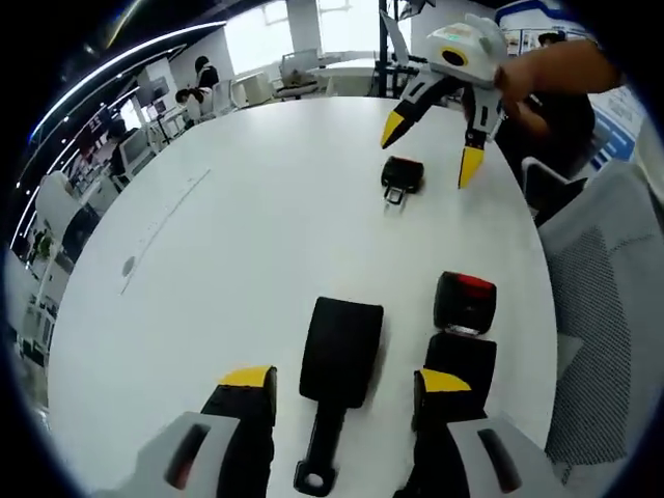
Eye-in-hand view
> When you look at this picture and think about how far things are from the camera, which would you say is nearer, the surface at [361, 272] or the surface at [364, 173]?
The surface at [361, 272].
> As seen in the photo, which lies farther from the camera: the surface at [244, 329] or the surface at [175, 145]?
The surface at [175, 145].
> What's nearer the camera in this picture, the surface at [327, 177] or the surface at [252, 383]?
The surface at [252, 383].
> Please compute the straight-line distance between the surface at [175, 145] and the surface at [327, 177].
775 millimeters.
